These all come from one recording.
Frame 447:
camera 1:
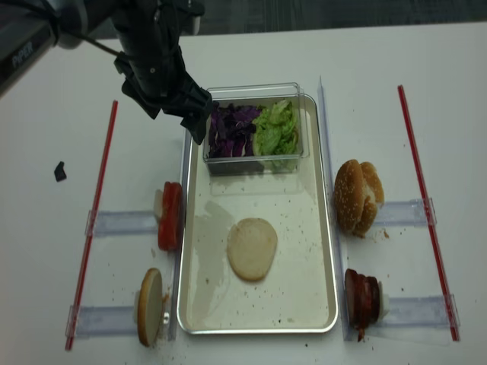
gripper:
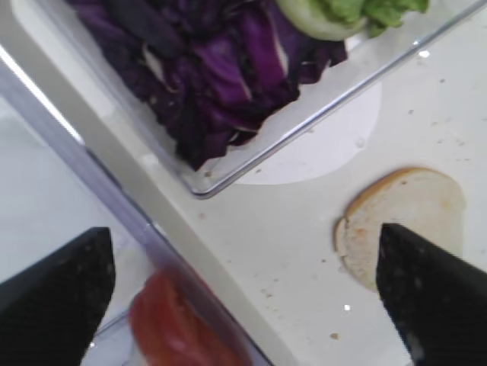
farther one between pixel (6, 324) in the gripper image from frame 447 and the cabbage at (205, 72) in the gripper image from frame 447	the cabbage at (205, 72) in the gripper image from frame 447
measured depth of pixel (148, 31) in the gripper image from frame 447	0.17 m
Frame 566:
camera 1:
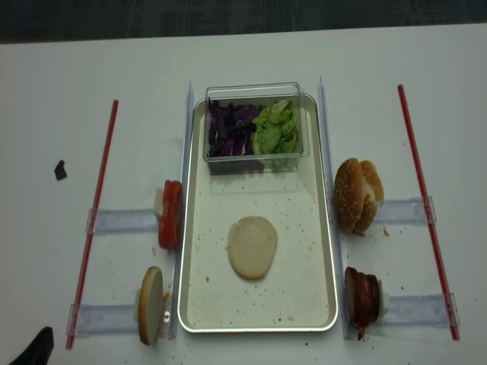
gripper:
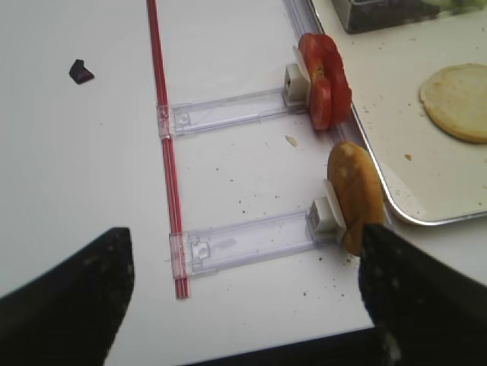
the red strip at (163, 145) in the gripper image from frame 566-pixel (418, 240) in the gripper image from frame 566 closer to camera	pixel (418, 240) in the gripper image from frame 566
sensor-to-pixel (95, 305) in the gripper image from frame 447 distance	0.11 m
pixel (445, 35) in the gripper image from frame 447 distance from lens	0.22 m
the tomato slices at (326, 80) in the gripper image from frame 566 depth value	0.33 m
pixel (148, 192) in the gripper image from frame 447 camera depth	0.21 m
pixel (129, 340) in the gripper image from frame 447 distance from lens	0.24 m
